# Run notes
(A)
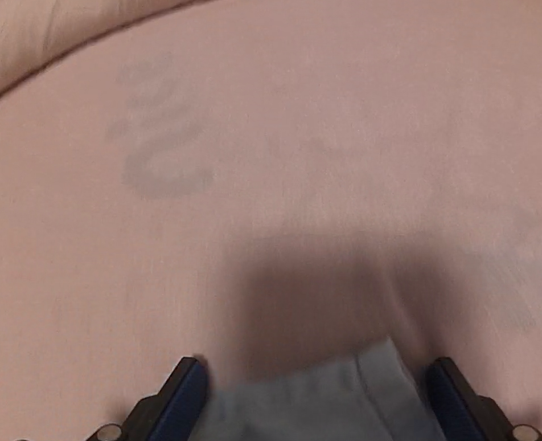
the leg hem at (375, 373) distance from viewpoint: 10.8 centimeters
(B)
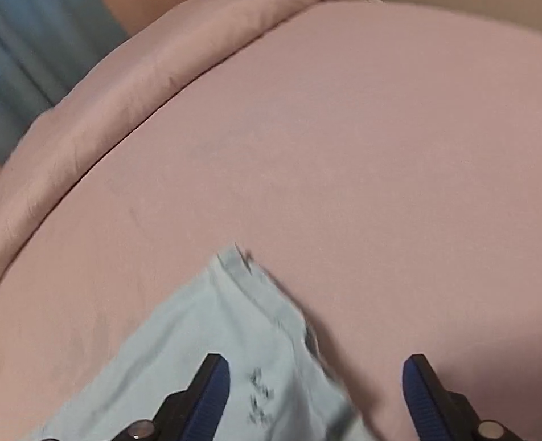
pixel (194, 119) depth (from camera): 48.1 centimeters
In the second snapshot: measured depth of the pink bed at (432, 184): 21.0 centimeters
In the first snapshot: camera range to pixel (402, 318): 11.7 centimeters
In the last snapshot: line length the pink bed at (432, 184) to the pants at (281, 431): 17.6 centimeters
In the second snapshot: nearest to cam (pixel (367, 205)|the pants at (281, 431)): the pants at (281, 431)
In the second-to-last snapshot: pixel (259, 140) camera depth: 16.8 centimeters
